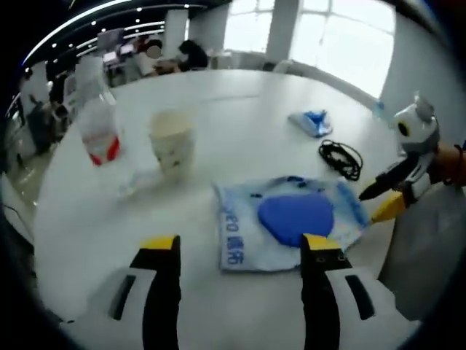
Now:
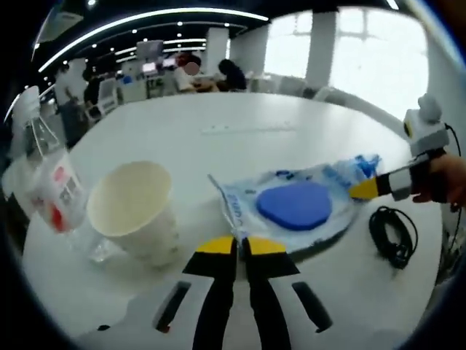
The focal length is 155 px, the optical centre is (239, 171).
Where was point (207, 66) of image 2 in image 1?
[166, 48]
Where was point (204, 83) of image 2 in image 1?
[165, 65]
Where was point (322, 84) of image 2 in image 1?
[282, 58]
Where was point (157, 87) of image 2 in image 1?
[118, 74]
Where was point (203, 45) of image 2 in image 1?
[161, 28]
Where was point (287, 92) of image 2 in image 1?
[248, 67]
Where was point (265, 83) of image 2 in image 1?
[225, 60]
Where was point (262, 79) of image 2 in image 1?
[222, 56]
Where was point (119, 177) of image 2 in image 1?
[160, 118]
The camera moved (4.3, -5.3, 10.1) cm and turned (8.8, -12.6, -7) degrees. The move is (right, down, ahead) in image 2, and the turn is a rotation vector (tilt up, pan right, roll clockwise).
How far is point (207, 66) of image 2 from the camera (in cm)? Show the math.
In image 1: (166, 48)
Lens distortion: too large to triangulate
Depth ≈ 430.8 cm
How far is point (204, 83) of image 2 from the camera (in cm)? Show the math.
In image 1: (165, 65)
Lens distortion: too large to triangulate
Depth ≈ 199.0 cm
